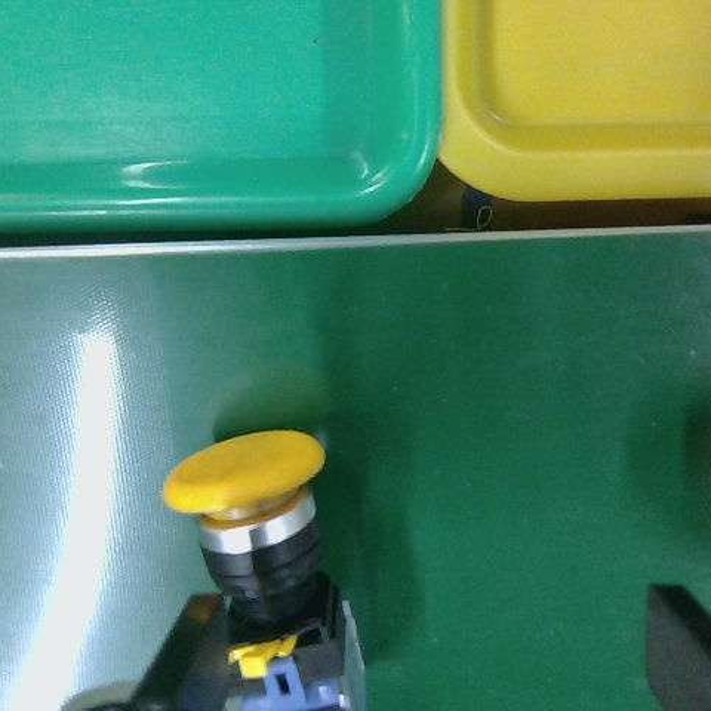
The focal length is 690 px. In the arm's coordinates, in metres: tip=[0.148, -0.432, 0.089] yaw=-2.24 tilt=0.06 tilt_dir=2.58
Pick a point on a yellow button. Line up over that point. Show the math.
Yellow button: pixel (248, 470)
Going straight down, the gripper lands at: (422, 544)
Error right in the picture ≈ -0.042 m
Error up in the picture ≈ 0.032 m
Picture right, in the arm's axes = (cos(yaw), sin(yaw)) = (cos(-2.24), sin(-2.24)) = (-0.620, -0.784)
Picture up, in the arm's axes = (-sin(yaw), cos(yaw)) = (0.784, -0.620)
Move = error right × picture right + error up × picture up = -0.042 × (-0.620, -0.784) + 0.032 × (0.784, -0.620) = (0.051, 0.013) m
New position = tip + move = (0.148, -0.432) + (0.051, 0.013) = (0.199, -0.419) m
Length of the move = √(0.051² + 0.013²) = 0.053 m
Lined up before moving (within 0.02 m)? 0.053 ≥ 0.02, so no
